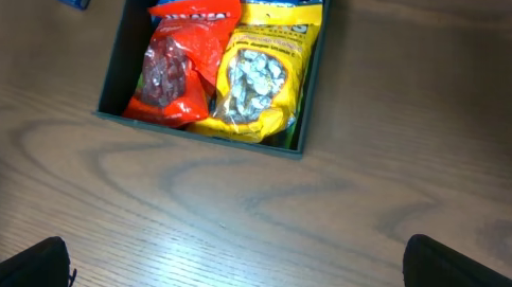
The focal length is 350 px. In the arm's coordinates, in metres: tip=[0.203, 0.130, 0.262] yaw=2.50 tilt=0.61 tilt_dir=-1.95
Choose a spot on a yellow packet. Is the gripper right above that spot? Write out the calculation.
Yellow packet: at (268, 52)
Going straight down, the gripper lands at: (279, 210)
Offset right in the picture ≈ -0.004 m
Offset up in the picture ≈ 0.148 m
Picture right, in the arm's axes = (cos(yaw), sin(yaw)) = (cos(2.50), sin(2.50)) = (-0.801, 0.598)
Picture up, in the arm's axes = (-sin(yaw), cos(yaw)) = (-0.598, -0.801)
Move = offset right × picture right + offset up × picture up = -0.004 × (-0.801, 0.598) + 0.148 × (-0.598, -0.801) = (-0.085, -0.121) m
New position = tip + move = (0.203, 0.130) + (-0.085, -0.121) = (0.118, 0.009) m
Distance to move = √((-0.085)² + (-0.121)²) = 0.148 m
Lined up (within 0.02 m)? 0.148 ≥ 0.02, so no
